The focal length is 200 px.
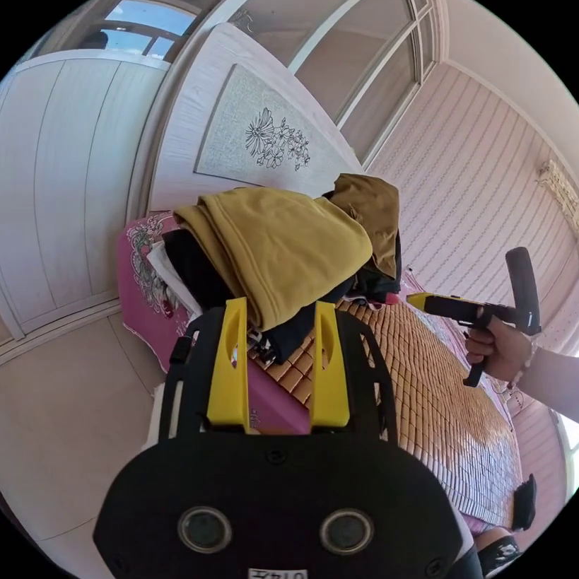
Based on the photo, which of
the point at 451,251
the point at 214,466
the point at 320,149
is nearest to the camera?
the point at 214,466

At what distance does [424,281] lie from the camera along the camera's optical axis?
6.104 ft

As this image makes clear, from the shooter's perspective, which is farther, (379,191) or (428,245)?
(428,245)

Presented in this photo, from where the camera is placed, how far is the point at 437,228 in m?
1.660

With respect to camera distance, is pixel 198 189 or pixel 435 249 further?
pixel 435 249

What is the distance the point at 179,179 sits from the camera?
492mm

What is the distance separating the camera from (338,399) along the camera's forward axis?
65mm

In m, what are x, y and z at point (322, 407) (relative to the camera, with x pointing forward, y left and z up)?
(0.063, -0.012, -0.042)

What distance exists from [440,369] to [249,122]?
1070 millimetres

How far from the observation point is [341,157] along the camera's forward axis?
1082 millimetres

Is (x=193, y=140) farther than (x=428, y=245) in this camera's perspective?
No

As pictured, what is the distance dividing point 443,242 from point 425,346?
164.4cm

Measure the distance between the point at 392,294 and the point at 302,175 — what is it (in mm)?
726

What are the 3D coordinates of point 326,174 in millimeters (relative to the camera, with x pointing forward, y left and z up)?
(1057, -218, 674)

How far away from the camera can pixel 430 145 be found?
1.394 metres

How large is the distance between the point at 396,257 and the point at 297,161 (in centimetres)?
62.8

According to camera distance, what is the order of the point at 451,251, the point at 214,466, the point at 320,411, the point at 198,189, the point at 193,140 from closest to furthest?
1. the point at 214,466
2. the point at 320,411
3. the point at 193,140
4. the point at 198,189
5. the point at 451,251

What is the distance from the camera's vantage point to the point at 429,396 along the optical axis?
403 millimetres

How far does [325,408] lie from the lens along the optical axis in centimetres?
6.2

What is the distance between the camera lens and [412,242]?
6.004 feet

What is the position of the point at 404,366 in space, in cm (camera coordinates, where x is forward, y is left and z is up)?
(45.0, -30.6, -19.9)

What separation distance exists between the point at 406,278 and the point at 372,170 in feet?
3.847

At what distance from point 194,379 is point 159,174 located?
0.602 metres
